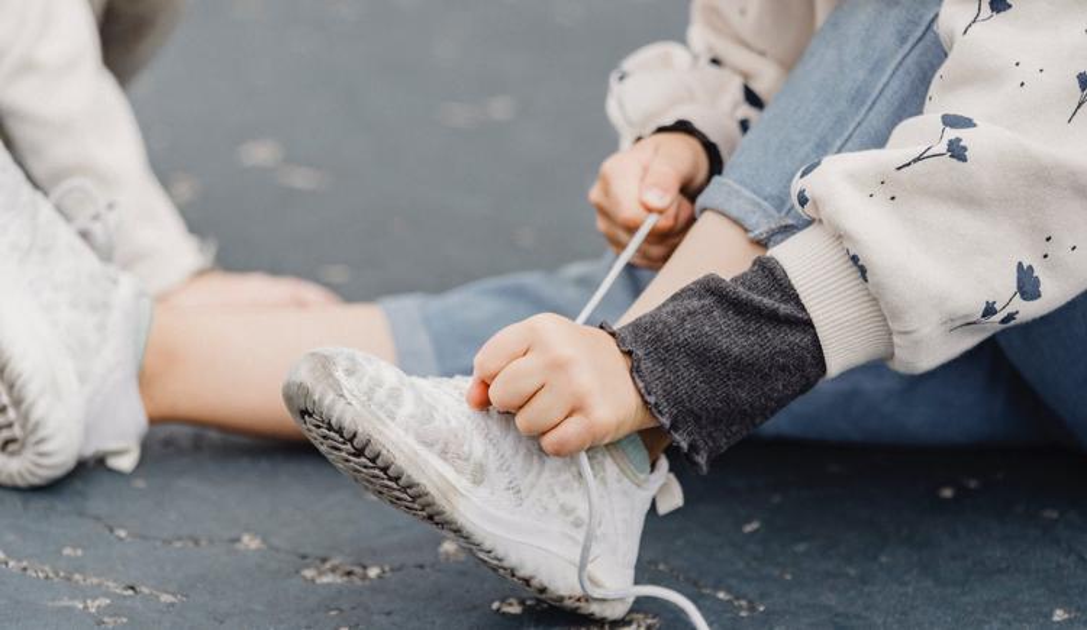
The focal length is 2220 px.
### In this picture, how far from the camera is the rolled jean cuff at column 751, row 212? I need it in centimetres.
109.2 cm

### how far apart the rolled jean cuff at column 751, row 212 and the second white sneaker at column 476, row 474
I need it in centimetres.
19.3 cm

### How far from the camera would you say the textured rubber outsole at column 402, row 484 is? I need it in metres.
1.001 m

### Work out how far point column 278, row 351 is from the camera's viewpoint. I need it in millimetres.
1299 mm

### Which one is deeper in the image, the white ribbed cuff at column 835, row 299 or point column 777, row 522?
point column 777, row 522

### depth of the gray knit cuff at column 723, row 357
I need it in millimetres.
1027 mm

